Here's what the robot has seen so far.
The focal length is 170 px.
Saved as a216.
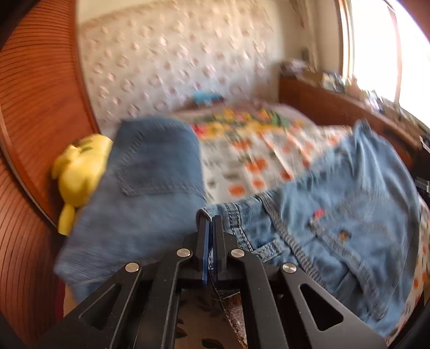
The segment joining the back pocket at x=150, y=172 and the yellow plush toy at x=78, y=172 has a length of 42.7 cm.
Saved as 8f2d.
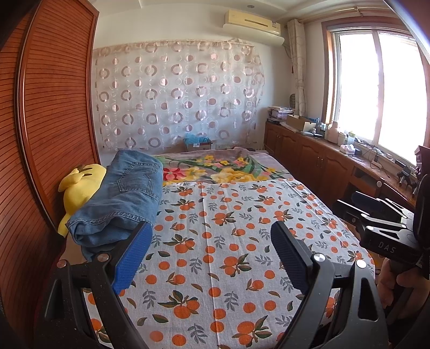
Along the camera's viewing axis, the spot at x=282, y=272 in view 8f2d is 25.4 cm out.
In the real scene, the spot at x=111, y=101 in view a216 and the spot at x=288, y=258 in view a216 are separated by 204.2 cm, point to point.
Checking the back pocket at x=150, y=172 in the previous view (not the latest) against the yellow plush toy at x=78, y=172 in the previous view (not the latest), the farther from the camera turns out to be the yellow plush toy.
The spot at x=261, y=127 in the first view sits 95.6 cm from the camera.
